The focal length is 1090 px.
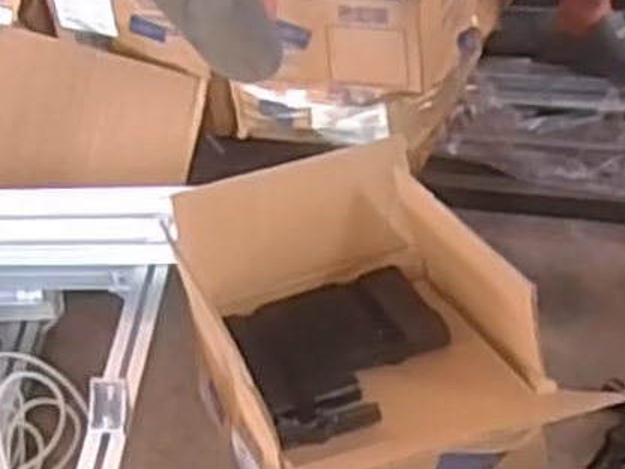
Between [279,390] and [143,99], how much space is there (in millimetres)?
561

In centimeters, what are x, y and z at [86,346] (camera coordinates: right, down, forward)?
(-29.4, 14.6, 140.3)

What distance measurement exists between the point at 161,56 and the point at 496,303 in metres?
0.651

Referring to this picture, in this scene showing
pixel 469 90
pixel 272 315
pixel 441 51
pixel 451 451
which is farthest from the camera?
pixel 469 90

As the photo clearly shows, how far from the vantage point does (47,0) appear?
1.574 m

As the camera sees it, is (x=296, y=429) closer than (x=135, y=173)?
Yes

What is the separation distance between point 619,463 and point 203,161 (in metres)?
0.850

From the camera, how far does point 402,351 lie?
123.4 centimetres

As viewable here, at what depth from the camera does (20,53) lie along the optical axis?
149.0 centimetres

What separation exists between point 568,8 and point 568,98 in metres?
0.158

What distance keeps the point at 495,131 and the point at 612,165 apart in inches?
7.05

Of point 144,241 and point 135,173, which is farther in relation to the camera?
point 135,173

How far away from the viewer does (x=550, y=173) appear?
164.4 centimetres

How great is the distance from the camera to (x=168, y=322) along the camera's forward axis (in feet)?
4.294

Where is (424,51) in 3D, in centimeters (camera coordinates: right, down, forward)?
(14.3, -23.3, 140.3)

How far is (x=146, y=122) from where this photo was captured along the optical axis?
154.1 cm

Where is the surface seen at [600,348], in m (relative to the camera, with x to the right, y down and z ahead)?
(0.349, 0.139, 1.356)

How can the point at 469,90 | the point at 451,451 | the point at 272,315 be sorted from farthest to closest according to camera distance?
the point at 469,90 > the point at 272,315 > the point at 451,451

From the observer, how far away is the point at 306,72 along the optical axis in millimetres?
1460

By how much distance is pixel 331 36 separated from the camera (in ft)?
4.621

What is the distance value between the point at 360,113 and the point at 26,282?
1.603ft

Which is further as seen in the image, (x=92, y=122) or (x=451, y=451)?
(x=92, y=122)

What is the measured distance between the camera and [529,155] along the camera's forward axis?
1647mm
